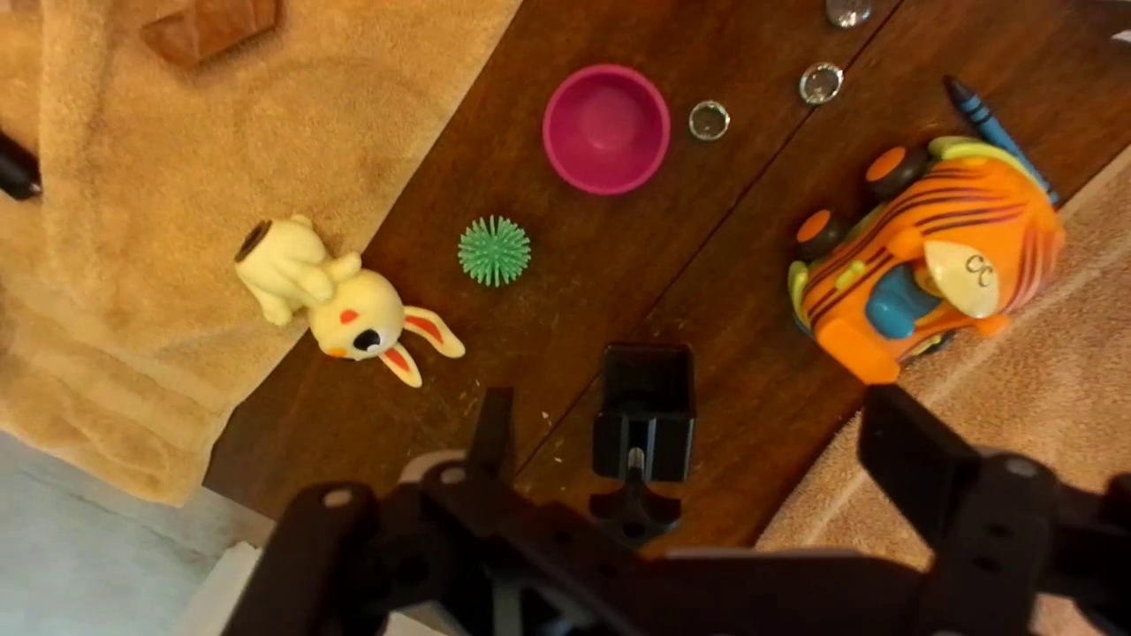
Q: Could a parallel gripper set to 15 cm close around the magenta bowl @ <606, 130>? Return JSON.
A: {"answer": true}
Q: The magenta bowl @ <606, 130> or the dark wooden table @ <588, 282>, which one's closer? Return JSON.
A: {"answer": "magenta bowl"}
